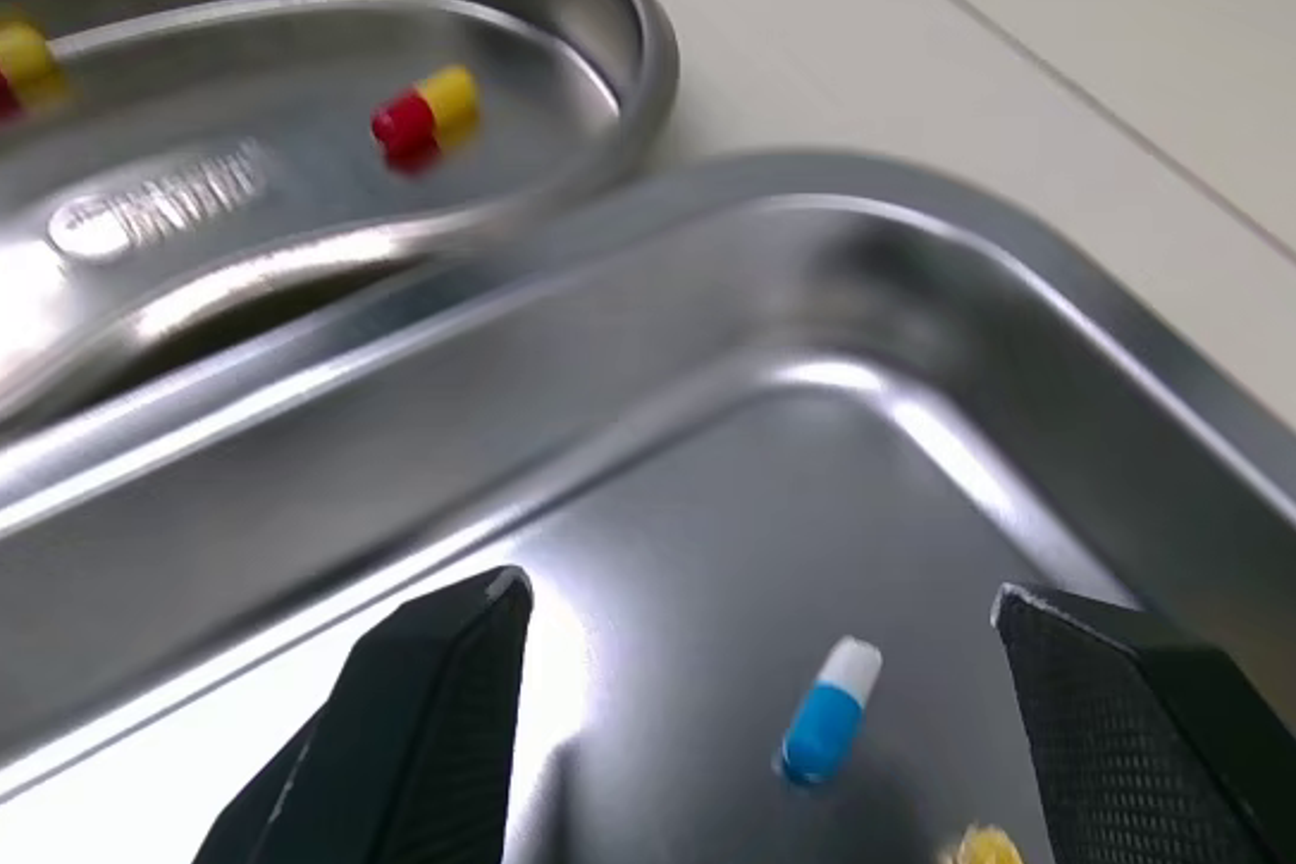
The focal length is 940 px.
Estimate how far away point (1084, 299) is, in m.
0.13
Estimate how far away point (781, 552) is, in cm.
14.1
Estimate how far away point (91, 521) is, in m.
0.11
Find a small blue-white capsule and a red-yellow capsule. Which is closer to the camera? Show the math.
Small blue-white capsule: pixel (824, 729), depth ≈ 12.1 cm
Red-yellow capsule: pixel (437, 106), depth ≈ 17.7 cm
Comparison: 12.1 < 17.7
Closer to the camera: small blue-white capsule
